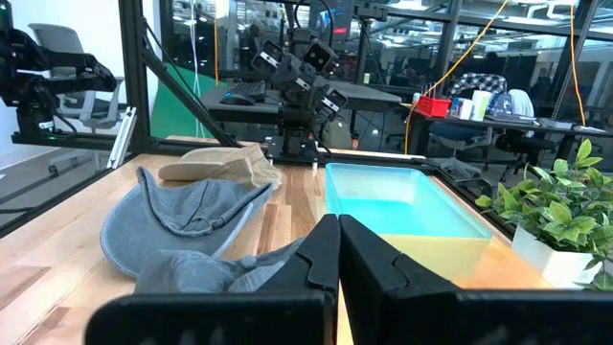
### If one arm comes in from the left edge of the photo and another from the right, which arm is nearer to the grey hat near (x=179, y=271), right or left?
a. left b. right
a

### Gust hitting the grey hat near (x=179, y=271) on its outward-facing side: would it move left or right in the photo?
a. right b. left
a

